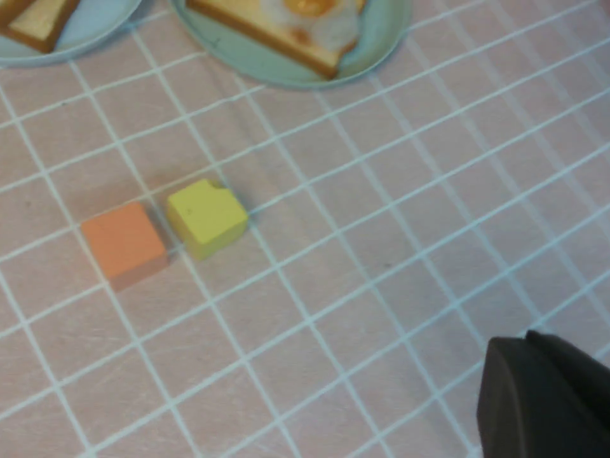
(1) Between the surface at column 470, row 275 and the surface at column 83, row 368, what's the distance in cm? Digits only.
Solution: 28.1
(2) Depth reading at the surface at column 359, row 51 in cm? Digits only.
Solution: 48.9
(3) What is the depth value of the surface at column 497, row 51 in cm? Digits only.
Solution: 55.1
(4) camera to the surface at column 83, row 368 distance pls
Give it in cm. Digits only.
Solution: 33.4
